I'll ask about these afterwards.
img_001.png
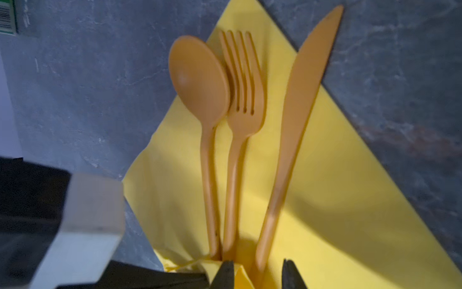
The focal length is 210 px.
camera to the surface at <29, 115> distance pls I'd estimate 38.0 centimeters.
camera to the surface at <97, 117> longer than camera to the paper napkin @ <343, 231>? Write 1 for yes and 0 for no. 1
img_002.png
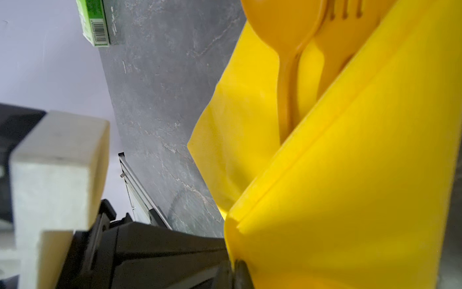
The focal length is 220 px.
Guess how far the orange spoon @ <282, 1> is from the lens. Depth: 8.6 centimeters.
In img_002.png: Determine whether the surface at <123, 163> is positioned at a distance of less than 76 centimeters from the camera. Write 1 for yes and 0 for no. 1
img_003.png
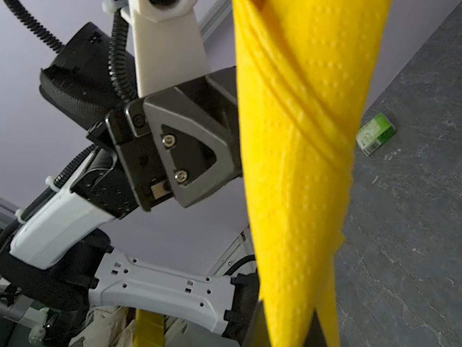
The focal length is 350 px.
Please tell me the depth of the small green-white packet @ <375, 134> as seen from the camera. Estimated at 67.6 centimeters.
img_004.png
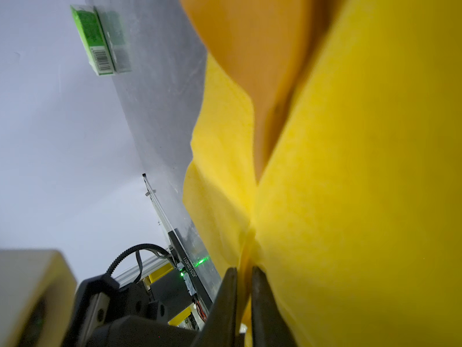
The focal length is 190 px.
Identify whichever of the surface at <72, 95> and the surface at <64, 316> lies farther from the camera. Farther: the surface at <72, 95>
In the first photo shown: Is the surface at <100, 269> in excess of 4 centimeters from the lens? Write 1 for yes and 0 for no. 1
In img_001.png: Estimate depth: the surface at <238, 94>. Roughly 11.2 centimeters from the viewpoint.
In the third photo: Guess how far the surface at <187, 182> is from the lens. That's 22.4 centimeters.
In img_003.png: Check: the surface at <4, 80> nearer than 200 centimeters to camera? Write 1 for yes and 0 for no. 1
